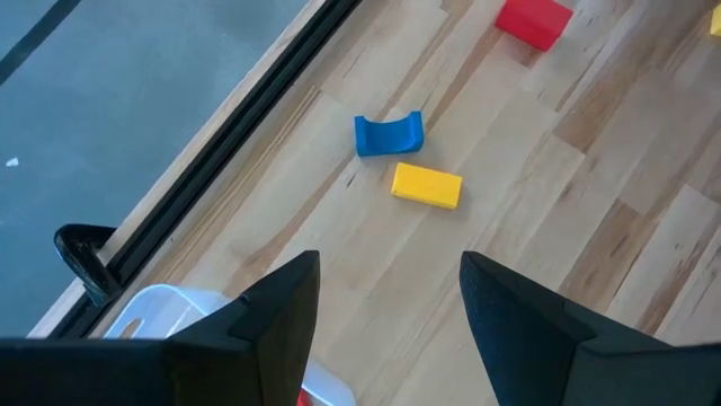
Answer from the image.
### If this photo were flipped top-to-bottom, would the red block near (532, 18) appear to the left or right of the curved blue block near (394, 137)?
Right.

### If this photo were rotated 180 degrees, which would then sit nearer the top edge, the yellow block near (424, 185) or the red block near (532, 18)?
The yellow block.

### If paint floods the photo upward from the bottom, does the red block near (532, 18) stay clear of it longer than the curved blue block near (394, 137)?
Yes.

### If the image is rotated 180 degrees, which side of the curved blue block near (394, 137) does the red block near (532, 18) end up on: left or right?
Left.

